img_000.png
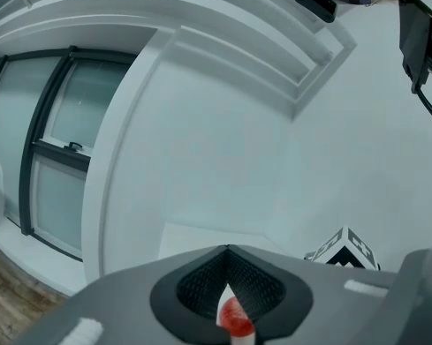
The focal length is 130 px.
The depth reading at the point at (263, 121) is 29.9 inches.
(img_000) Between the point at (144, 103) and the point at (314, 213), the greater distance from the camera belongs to the point at (144, 103).
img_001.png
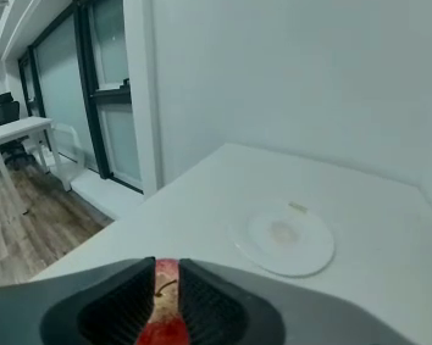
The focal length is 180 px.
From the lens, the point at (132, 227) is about 10.4 inches away.
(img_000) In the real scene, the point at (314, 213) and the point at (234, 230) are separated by 17.4 inches, point to point.
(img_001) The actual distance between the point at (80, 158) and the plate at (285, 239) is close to 88.9 inches.
